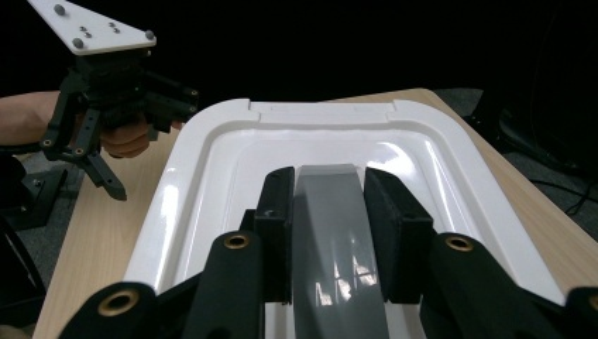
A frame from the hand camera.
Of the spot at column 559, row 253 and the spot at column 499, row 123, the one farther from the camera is the spot at column 499, row 123.
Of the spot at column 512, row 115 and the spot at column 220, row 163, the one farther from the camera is the spot at column 512, row 115.
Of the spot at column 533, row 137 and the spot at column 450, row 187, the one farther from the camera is the spot at column 533, row 137.
